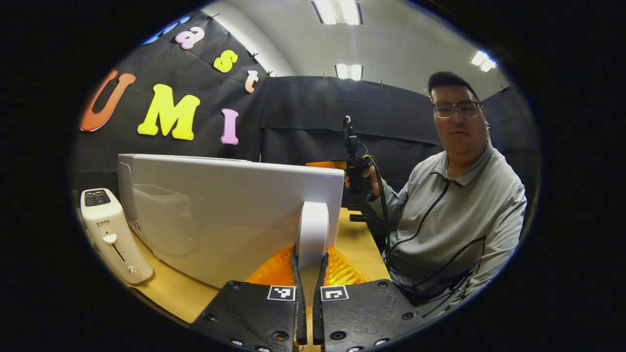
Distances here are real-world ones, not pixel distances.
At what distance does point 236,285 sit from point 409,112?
1.65m

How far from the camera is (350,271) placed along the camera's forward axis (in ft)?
0.29

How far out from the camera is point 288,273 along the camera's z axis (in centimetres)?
8.9

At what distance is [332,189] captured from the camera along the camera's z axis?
14.0cm

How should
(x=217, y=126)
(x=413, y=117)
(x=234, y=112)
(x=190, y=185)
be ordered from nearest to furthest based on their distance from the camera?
(x=190, y=185) < (x=217, y=126) < (x=234, y=112) < (x=413, y=117)

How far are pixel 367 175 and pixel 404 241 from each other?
29.1cm

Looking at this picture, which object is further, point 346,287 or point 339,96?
point 339,96

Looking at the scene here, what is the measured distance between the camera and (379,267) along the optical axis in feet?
0.96

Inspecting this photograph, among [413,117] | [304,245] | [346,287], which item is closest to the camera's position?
[346,287]

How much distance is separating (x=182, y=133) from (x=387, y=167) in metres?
1.41

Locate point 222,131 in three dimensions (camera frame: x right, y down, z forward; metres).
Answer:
(-0.549, -0.335, 0.817)

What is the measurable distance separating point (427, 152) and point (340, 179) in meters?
1.46

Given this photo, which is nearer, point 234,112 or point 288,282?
point 288,282

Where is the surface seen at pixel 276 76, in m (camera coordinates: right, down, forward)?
(-0.355, -1.202, 1.242)

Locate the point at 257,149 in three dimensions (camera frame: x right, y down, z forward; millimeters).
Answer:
(-450, -286, 1244)

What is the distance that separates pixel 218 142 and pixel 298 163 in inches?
25.71

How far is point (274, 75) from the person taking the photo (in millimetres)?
1285

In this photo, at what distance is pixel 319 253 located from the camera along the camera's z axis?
0.11 metres

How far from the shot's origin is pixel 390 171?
3.801 ft

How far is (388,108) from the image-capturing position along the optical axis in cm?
114.9

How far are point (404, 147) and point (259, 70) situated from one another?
4.846 feet

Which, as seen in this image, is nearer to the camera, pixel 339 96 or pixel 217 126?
pixel 217 126

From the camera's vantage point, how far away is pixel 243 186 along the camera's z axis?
0.14 metres
